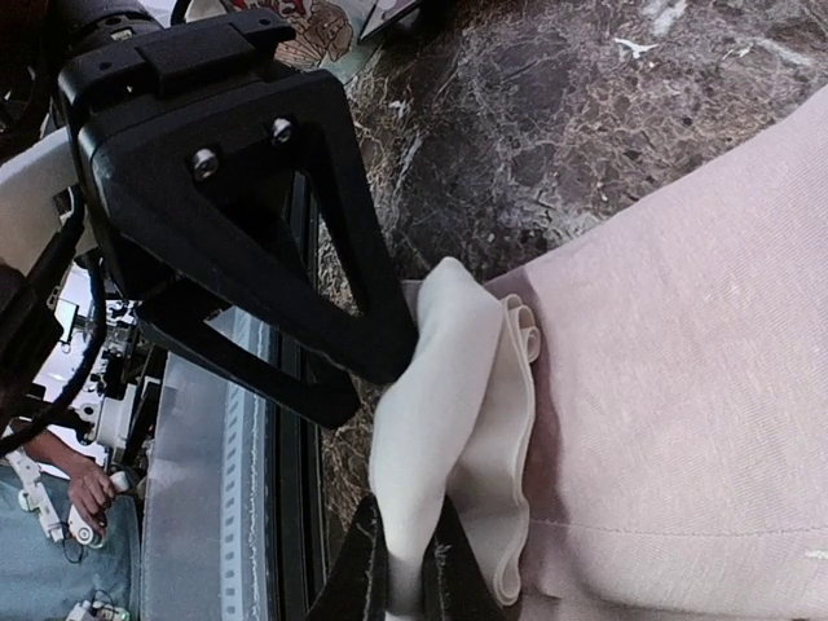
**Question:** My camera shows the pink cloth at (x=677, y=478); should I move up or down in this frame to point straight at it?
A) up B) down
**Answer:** A

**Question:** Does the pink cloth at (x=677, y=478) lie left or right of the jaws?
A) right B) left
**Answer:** A

